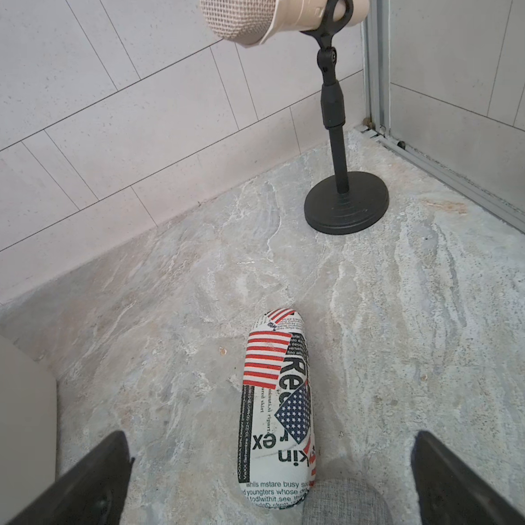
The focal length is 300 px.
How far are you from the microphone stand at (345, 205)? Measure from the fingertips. Distance is 34.9 cm.
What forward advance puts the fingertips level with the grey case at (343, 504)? Close to 5.4 cm.
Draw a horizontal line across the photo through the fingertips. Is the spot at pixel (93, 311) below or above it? In the photo, the spot at pixel (93, 311) is above the fingertips.
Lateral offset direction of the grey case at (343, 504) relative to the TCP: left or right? Right.
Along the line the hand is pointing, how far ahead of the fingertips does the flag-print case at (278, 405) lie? The flag-print case at (278, 405) is 11.2 cm ahead.
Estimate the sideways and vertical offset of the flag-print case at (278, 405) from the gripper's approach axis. Shift 0.9 cm to the right and 11.2 cm down.
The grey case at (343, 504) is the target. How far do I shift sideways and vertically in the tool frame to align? The alignment correction needed for the grey case at (343, 504) in the end effector's frame is 5.1 cm to the right and 13.1 cm down.
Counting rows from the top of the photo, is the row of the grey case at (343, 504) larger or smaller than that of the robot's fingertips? The row number is larger for the grey case at (343, 504).
